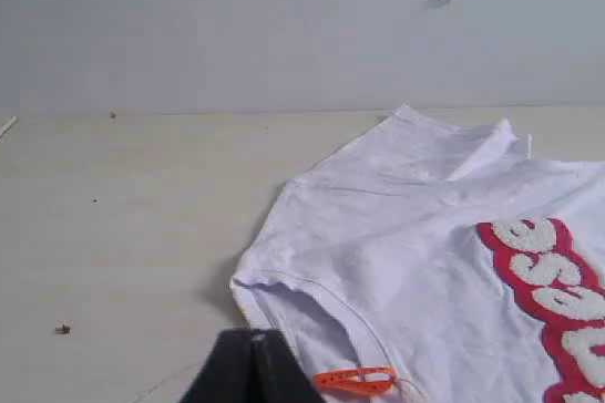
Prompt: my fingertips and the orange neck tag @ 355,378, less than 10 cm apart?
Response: nope

